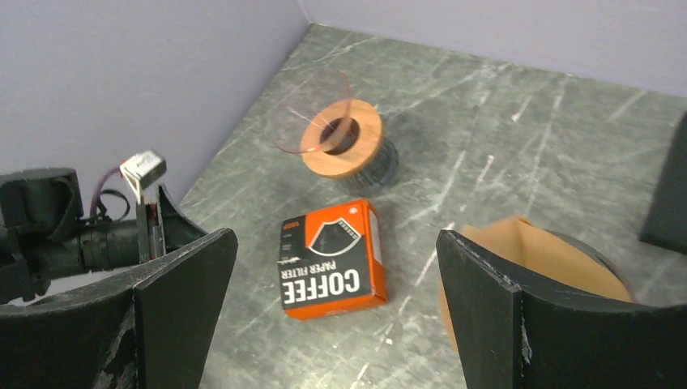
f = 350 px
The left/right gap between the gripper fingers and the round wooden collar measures 1.5 cm left.
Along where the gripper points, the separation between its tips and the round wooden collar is 24.1 cm.
